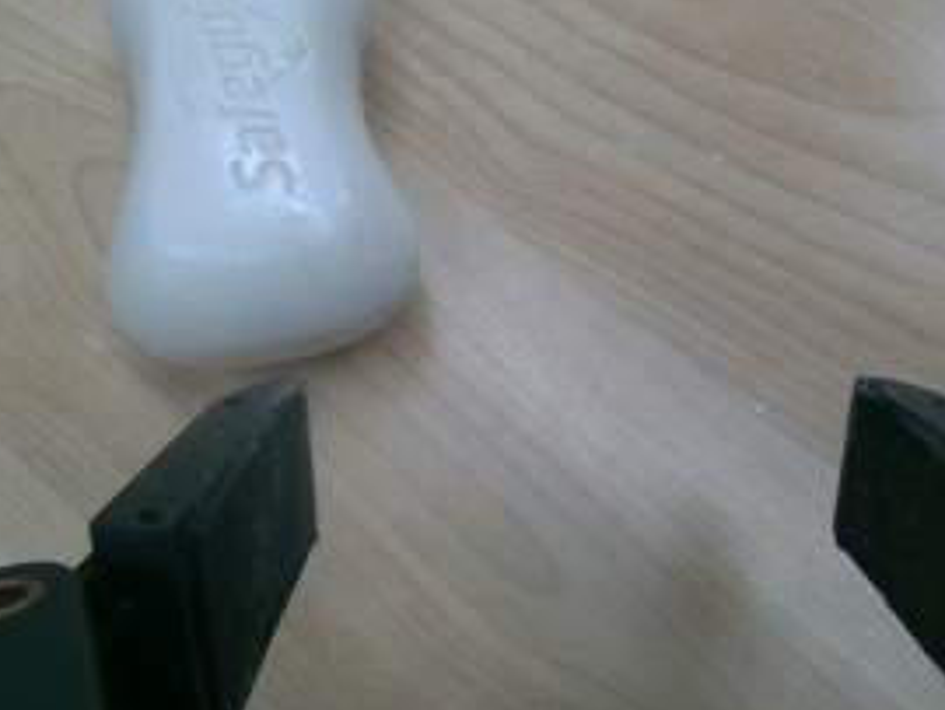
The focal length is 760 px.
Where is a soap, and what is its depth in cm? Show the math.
Pixel: (264, 260)
Edge pixels: (131, 166), (383, 166)
Span in pixels = 383 - 131 = 252 px
True span: about 4.0 cm
Depth = focal length * true span / span in pixels = 760 * 4.0 / 252 = 12.1 cm
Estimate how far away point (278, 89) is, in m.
0.123
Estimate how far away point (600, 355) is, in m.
0.141
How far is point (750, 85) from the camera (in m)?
0.162
